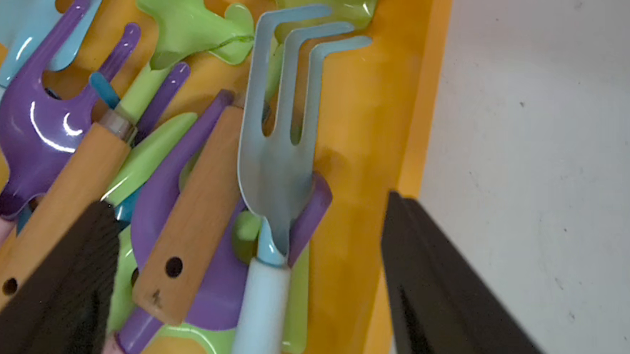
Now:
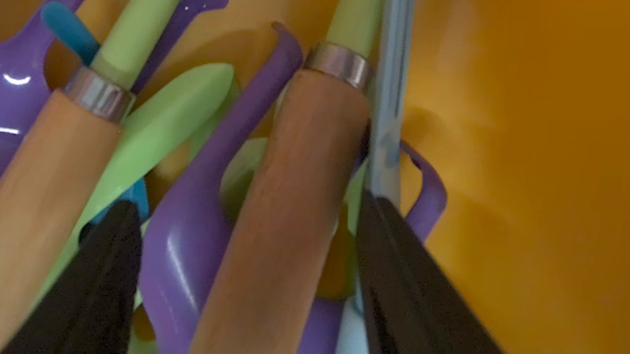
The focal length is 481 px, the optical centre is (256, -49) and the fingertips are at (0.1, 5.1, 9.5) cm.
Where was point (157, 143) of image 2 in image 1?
[155, 156]
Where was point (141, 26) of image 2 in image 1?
[144, 88]
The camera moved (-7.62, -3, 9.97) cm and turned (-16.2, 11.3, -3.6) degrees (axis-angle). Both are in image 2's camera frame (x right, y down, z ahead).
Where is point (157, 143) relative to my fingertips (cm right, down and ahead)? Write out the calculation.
In image 1: (155, 156)
Lens distortion: small
Without the rotation = (155, 156) rotated by (16.2, -11.3, 3.6) degrees = (53, 7)
Disparity in y = 7 - 143 = -136 px
Pixels from centre = 7 - (-49) = 56 px
Depth = (focal length * move down - pixels from centre * move ahead) / disparity = (481 * (-3) - 56 * 9.97) / (-136) = (-1443 - 558.32) / (-136) = -2001.32 / (-136) = 14.7 cm
Right of the camera: about -3.0 cm
Down from the camera: about 5.5 cm
From the fingertips = (right, down, depth) - fingertips = (-3.0, 5.5, 14.7) - (0.1, 5.1, 9.5) = (-3.1, 0.4, 5.2) cm
Between the fingers? no
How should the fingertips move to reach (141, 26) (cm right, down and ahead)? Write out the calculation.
In image 1: (144, 88)
Lens distortion: small
Without the rotation = (144, 88) rotated by (16.2, -11.3, 3.6) degrees = (39, -58)
Disparity in x = 39 - 141 = -102 px
Pixels from centre = 39 - 256 = -217 px
Depth = (focal length * move right - pixels from centre * move ahead) / disparity = (481 * (-7.62) - (-217) * 9.97) / (-102) = (-3665.22 - (-2163.49)) / (-102) = -1501.73 / (-102) = 14.7 cm
Right of the camera: about -3.5 cm
Down from the camera: about 2.1 cm
From the fingertips = (right, down, depth) - fingertips = (-3.5, 2.1, 14.7) - (0.1, 5.1, 9.5) = (-3.6, -3.0, 5.2) cm
Between the fingers? no
